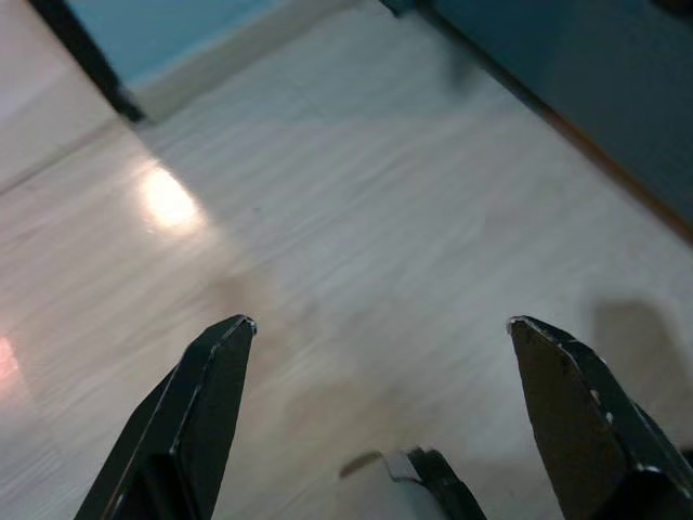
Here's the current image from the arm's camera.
Q1. How far away does the spot at (205,306) sit from the point where this was shot?
a. 105 centimetres b. 58 centimetres
A1. b.

Q2. Please give distance of the spot at (273,489) from the spot at (114,339).
a. 61 centimetres b. 28 centimetres
A2. b.

Q3. Identify whichever of the spot at (273,489) and the spot at (338,167) lies farther from the camera.
a. the spot at (273,489) b. the spot at (338,167)
A3. b.

Q4. Compute the depth of the spot at (186,447) in camera coordinates.
a. 15 centimetres b. 7 centimetres
A4. b.

